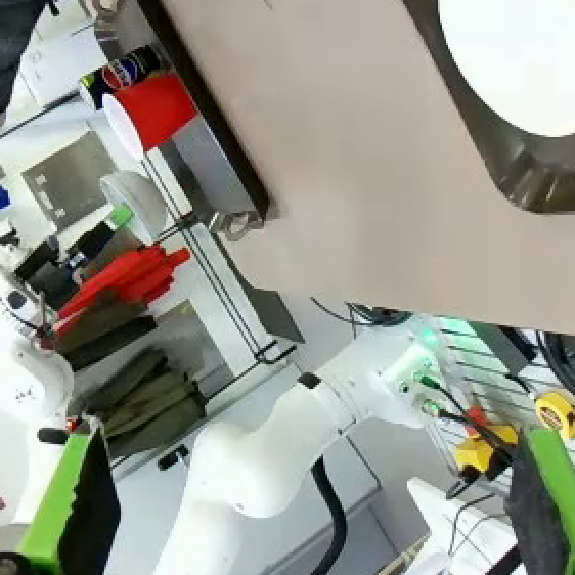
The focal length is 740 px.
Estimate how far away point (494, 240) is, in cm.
58.9
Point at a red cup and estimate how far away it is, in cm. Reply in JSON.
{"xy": [150, 111], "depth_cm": 95.2}
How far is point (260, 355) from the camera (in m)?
4.21
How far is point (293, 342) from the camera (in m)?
4.27
